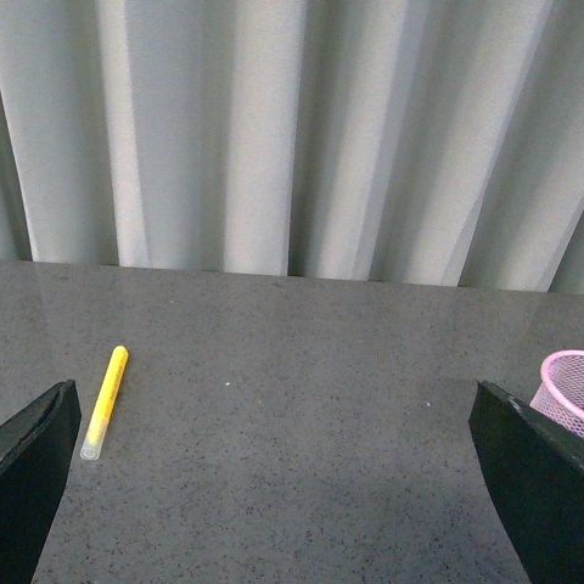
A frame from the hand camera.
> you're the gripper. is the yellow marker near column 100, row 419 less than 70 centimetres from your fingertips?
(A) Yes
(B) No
A
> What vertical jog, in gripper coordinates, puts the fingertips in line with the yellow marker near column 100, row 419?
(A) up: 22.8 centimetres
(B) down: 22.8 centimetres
B
